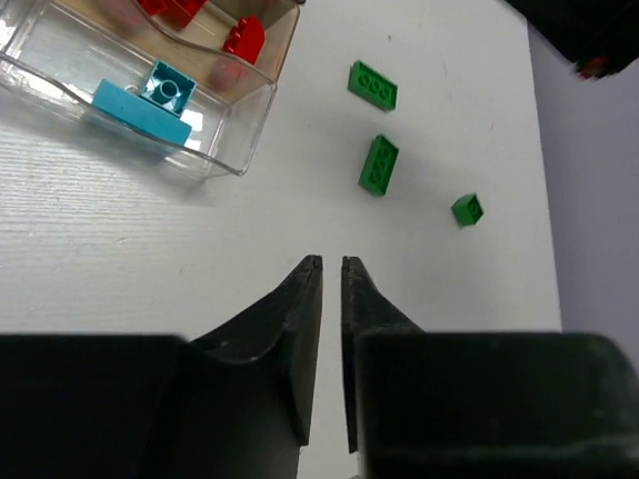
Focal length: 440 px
Comparing the light blue brick near (119, 103) with the green brick near (369, 85), the fingertips are nearer to the light blue brick.
